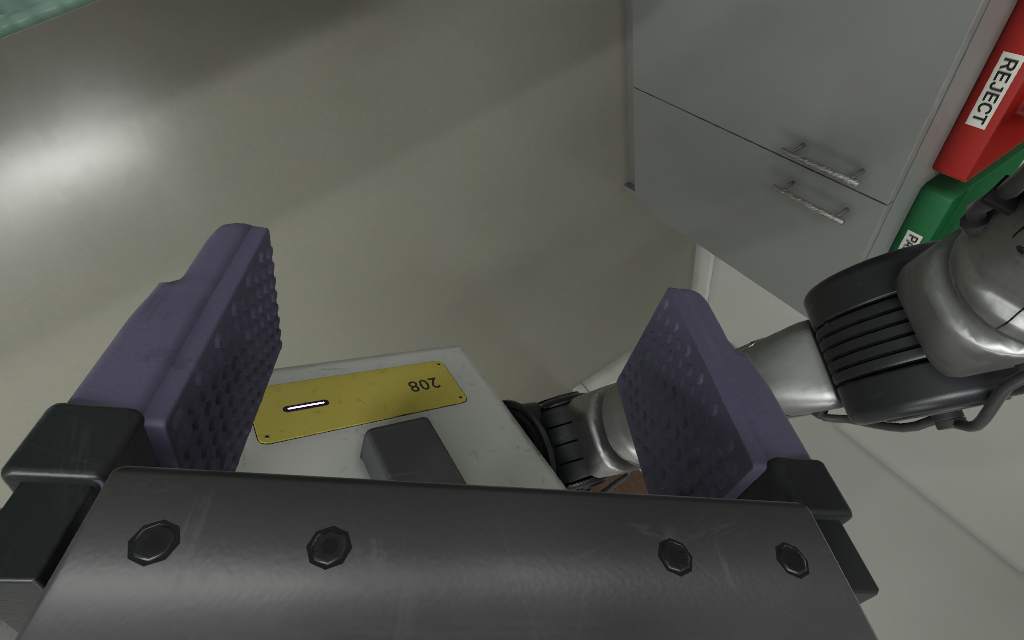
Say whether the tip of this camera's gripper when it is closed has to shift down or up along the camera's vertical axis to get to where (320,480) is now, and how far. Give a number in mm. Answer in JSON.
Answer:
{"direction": "down", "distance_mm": 21}

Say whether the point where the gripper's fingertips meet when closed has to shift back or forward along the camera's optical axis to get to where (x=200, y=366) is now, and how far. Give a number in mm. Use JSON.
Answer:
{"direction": "back", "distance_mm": 50}

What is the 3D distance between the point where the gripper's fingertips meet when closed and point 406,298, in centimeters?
143.1

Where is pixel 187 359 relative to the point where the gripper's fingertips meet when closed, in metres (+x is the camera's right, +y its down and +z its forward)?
(-0.041, 0.007, -0.051)

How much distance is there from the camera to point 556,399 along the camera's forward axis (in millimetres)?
596

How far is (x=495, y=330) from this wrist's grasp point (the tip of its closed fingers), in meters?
1.716

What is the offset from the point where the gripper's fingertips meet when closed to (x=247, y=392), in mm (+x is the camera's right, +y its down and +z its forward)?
(-46, 16, -23)

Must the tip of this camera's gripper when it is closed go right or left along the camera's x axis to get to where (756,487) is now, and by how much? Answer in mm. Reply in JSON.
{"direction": "right", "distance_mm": 56}

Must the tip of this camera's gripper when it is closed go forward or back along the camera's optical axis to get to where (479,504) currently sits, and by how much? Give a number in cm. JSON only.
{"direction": "back", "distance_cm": 6.6}

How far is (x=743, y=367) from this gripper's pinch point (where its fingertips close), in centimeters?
6.6

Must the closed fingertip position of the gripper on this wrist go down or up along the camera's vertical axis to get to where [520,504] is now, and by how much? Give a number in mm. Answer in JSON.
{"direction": "down", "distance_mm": 25}

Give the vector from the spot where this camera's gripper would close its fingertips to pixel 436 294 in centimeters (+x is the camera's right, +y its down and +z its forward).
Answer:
(-22.7, -7.9, 145.1)

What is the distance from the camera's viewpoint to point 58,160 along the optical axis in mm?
900

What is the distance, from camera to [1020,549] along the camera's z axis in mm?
1627

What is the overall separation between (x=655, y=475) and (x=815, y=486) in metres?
0.041

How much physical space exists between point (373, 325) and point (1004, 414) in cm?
183.5

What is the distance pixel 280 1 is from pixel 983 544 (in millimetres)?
2599

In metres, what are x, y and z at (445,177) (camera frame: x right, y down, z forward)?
(-0.177, -0.380, 1.342)

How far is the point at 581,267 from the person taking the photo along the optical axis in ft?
6.196

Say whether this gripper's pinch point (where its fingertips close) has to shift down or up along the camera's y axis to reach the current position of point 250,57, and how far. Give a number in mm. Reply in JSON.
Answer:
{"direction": "up", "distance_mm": 498}
